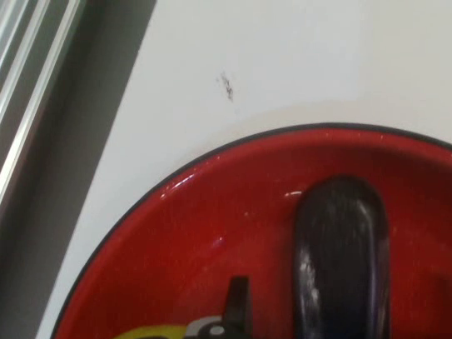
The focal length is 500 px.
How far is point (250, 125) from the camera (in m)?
0.26
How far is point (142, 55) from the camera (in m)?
0.29
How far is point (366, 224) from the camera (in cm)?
21.1
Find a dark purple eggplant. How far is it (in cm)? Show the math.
Position in the image: (341, 259)
Endpoints: (294, 273), (389, 273)
Apparent span = 389 - 294 = 95 px
True span ≈ 3.9 cm
Depth = focal length · true span / apparent span = 500 · 3.9 / 95 = 20.5 cm
